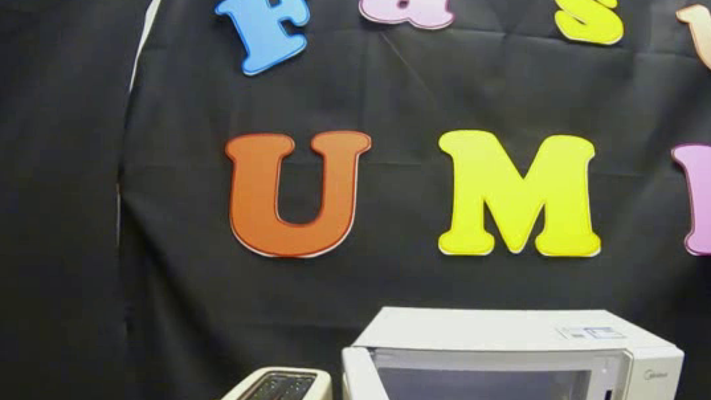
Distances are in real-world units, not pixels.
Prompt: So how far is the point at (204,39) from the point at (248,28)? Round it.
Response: 11 centimeters

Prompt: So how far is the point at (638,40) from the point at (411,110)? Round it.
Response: 65 centimeters

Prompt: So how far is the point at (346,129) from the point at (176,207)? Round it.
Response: 41 centimeters

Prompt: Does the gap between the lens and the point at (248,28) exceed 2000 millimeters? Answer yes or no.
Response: no

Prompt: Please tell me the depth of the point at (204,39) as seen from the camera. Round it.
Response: 95 centimeters

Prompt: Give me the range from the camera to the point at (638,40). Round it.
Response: 84 centimeters

